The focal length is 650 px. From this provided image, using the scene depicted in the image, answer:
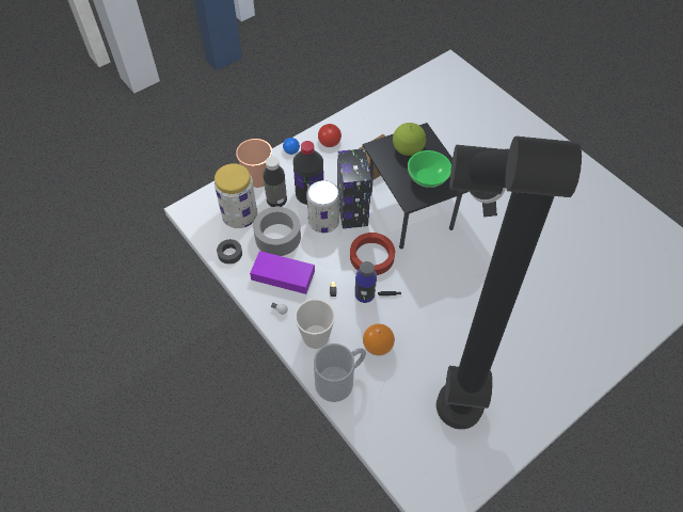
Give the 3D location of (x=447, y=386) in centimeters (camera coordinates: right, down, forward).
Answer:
(19.7, 24.3, 121.5)

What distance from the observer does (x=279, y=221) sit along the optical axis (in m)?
1.54

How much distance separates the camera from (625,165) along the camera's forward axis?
2597 millimetres

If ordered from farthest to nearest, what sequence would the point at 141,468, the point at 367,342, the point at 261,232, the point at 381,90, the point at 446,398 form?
the point at 141,468 → the point at 381,90 → the point at 261,232 → the point at 367,342 → the point at 446,398

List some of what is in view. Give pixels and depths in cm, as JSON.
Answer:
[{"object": "cup", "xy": [315, 321], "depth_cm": 138.9}, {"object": "mug", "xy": [335, 368], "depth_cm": 134.5}, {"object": "box", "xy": [282, 272], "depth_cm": 143.8}]

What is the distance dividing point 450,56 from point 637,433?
50.21 inches

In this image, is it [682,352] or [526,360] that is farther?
[682,352]

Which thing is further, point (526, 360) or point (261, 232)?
point (261, 232)

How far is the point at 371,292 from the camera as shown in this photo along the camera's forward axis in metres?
1.41

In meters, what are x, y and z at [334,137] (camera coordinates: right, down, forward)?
(-0.017, -0.299, 1.641)

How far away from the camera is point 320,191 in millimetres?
1463

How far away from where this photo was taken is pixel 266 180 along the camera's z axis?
1.50 m

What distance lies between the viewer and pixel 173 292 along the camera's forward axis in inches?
89.04

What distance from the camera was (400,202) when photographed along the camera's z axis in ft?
4.52

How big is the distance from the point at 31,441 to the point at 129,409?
296mm

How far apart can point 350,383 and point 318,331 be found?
0.530ft

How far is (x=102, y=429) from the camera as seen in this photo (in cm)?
199.8

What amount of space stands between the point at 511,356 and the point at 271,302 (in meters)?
0.53
